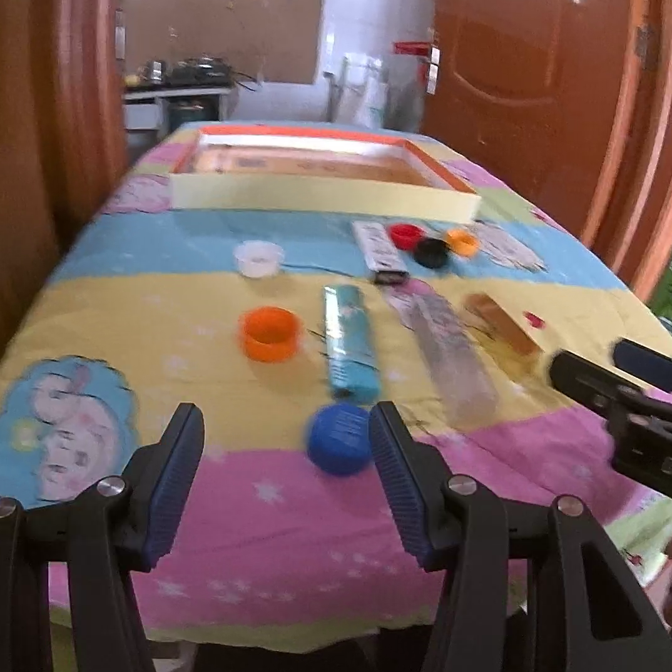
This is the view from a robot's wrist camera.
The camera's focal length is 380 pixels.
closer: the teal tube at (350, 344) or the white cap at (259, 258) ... The teal tube.
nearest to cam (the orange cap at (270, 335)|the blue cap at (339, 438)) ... The blue cap.
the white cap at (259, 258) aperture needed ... 3.2 cm.
